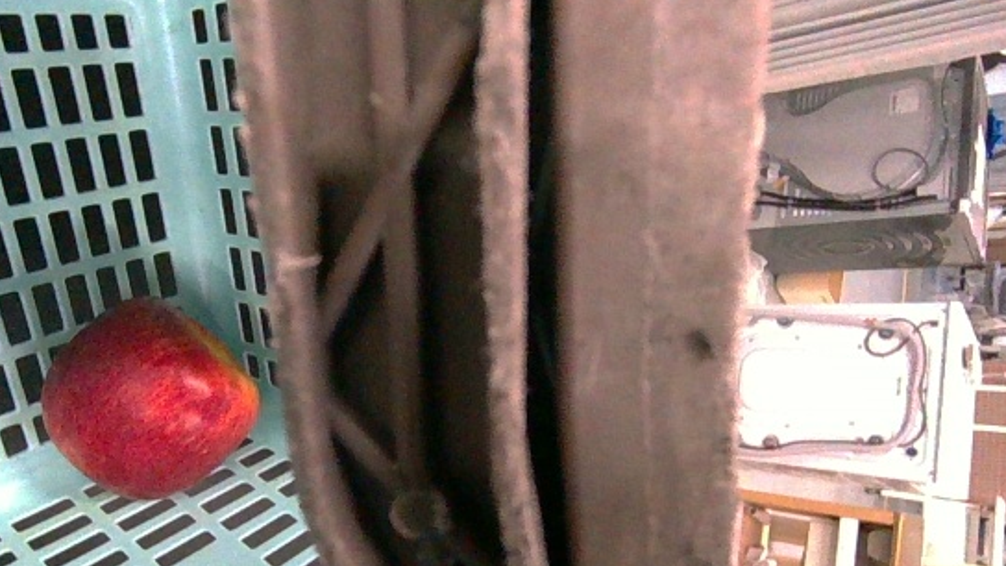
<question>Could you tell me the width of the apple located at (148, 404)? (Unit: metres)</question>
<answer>0.068 m</answer>
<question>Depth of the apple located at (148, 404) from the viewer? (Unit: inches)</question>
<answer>10.0 in</answer>
